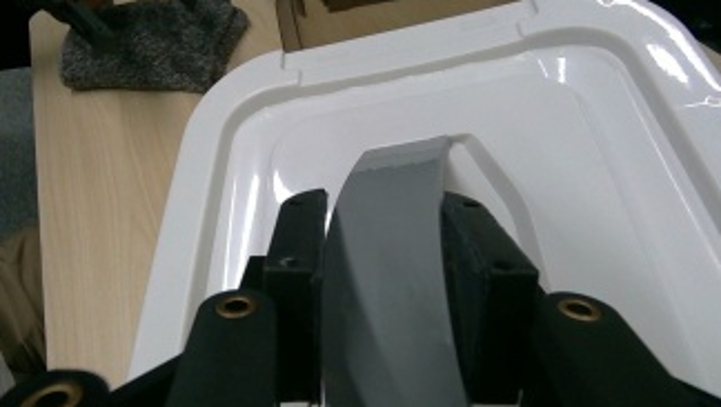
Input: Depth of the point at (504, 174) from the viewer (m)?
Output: 0.148 m.
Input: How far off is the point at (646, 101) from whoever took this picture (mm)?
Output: 153 mm.
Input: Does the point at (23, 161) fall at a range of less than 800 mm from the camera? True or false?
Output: False.
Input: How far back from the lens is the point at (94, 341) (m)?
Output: 0.304 m.
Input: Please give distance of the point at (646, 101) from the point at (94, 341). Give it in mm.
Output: 325 mm.
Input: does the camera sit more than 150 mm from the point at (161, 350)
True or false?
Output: False.
